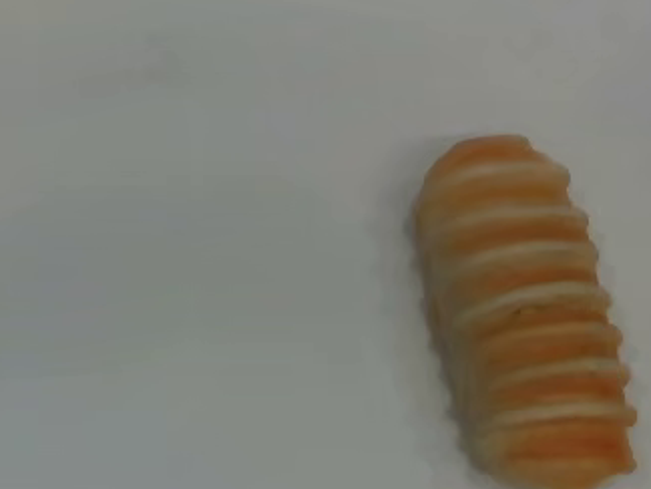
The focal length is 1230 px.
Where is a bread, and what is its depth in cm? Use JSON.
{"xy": [523, 343], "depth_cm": 45.3}
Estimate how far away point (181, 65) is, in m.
0.546
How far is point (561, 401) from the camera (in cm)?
44.4
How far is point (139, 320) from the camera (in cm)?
50.4
